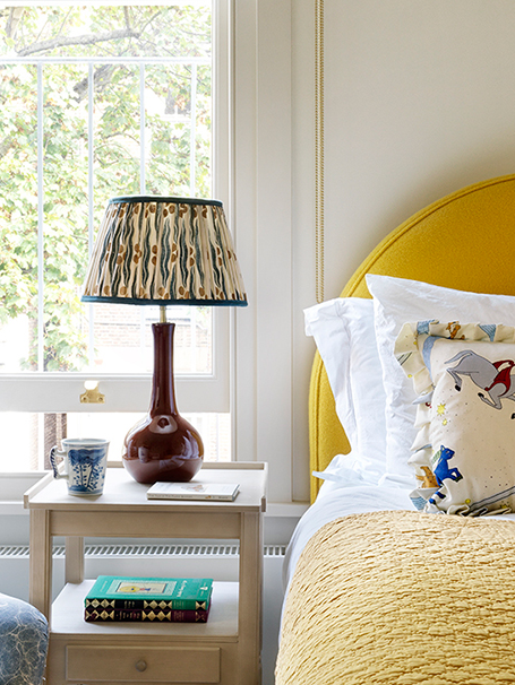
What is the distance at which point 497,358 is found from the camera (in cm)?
168

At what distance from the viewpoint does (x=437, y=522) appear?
1.52m

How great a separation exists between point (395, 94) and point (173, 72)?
533mm

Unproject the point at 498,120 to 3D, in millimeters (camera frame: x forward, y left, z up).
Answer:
(2162, -550, 511)

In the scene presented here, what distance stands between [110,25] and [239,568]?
1295mm

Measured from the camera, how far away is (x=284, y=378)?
221 cm

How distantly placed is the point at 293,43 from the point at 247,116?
20 centimetres

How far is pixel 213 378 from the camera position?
2.27 metres

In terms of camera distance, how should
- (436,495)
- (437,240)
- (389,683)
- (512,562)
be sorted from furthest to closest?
1. (437,240)
2. (436,495)
3. (512,562)
4. (389,683)

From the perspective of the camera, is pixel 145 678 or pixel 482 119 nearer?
pixel 145 678

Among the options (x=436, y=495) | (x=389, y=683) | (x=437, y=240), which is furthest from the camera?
(x=437, y=240)

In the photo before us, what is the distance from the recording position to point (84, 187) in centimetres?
227

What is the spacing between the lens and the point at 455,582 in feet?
3.99

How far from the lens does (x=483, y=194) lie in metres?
2.10

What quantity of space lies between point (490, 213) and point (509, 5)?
490 mm

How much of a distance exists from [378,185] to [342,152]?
0.11 metres

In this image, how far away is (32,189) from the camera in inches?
89.1

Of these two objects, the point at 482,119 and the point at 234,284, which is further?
the point at 482,119

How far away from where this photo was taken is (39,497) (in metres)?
1.76

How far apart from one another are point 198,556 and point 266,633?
23 centimetres

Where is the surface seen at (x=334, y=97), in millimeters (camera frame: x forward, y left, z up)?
(2151, -177, 566)

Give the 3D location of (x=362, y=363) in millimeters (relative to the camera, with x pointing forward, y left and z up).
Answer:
(1961, -214, -40)

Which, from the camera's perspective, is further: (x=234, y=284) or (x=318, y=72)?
(x=318, y=72)
